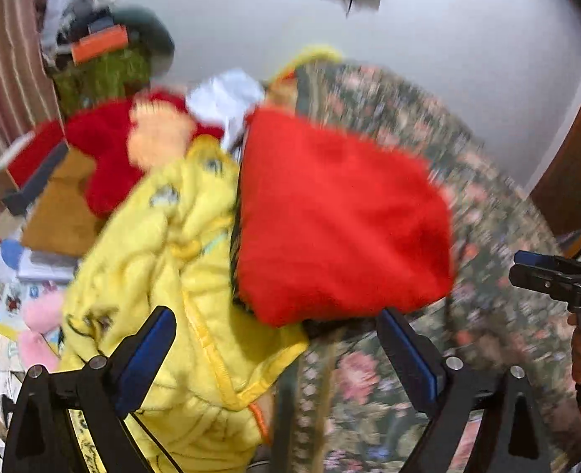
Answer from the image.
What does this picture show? It shows a robot gripper's view of a bed with red and yellow cloth items on it and a pile of assorted belongings to one side.
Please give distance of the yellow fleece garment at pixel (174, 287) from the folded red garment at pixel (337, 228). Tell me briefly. About 168mm, straight-line.
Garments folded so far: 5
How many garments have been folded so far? So far, 5 garments have been folded.
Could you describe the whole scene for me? A folded red cloth item lies on a floral bed cover, next to a rumpled yellow fleecy one with a pattern on it. Further to the left is a jumble of belongings, including a red plush toy and something soft and pink. Dark gripper fingers reach in from the bottom of the view, and part of another dark gripper shows at the right edge.
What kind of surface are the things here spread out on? A bed with a floral cover
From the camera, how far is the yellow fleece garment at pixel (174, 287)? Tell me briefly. It's about 236mm away.
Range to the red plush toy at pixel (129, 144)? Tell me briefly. Looks like 308mm.
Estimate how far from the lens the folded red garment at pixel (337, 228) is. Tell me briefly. About 209mm from the camera.
